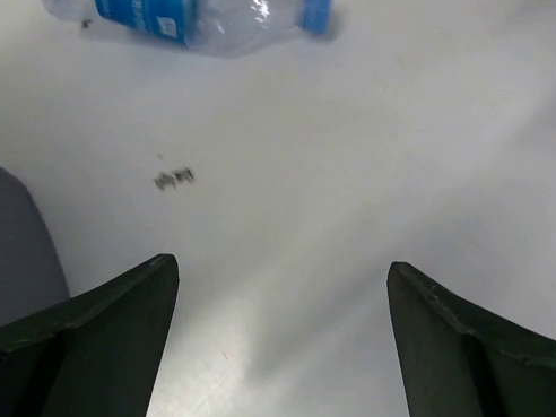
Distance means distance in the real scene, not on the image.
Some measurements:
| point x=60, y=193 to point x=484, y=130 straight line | 33.2cm |
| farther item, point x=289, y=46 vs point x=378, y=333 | point x=289, y=46 |
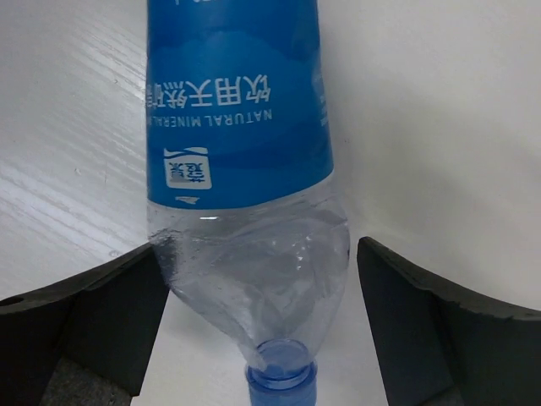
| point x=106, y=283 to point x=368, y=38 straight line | 14.0cm |
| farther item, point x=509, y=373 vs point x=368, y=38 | point x=368, y=38 |
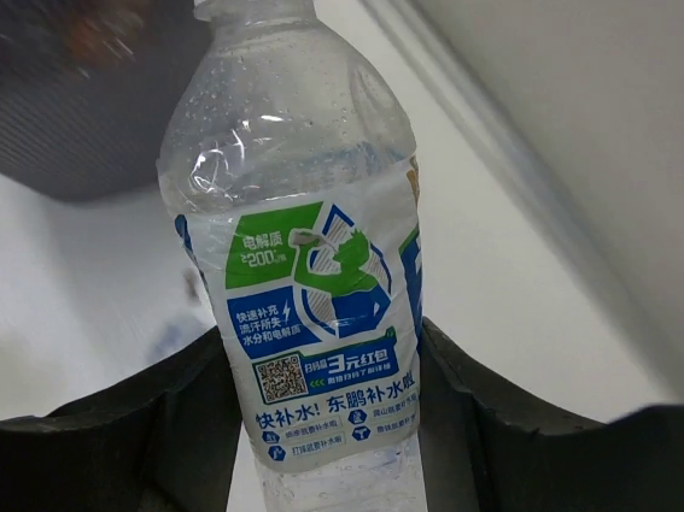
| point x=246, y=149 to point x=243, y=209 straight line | 1.2cm |
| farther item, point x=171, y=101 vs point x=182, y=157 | point x=171, y=101 |
